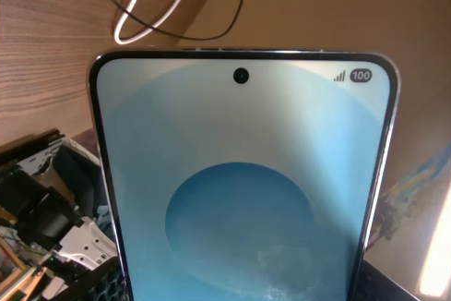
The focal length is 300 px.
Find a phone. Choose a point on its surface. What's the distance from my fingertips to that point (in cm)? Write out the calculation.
Where the fingertips would meet: at (237, 272), depth ≈ 9.5 cm
Phone: at (243, 133), depth ≈ 7.3 cm
Ahead = object depth − fingertip depth = 7.3 − 9.5 = -2.2 cm
Right of the fingertips ≈ 0.2 cm
Down from the fingertips ≈ -4.2 cm
Straight-line distance = √(ahead² + right² + down²) = √((-2.2)² + 0.2² + (-4.2)²) = 4.7 cm
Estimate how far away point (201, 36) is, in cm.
84.7
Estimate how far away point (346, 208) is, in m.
0.080
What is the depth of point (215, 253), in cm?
8.6
